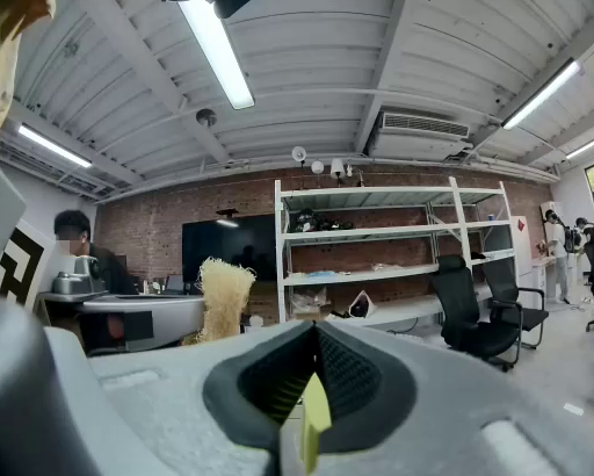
When the scrubber located at x=224, y=297 and point x=308, y=123 are compared by camera distance, the farther is point x=308, y=123.
Of point x=201, y=311 and point x=407, y=310, the one nearer the lens is point x=201, y=311.
Point x=260, y=240 appears at a camera distance of 6.1ft.
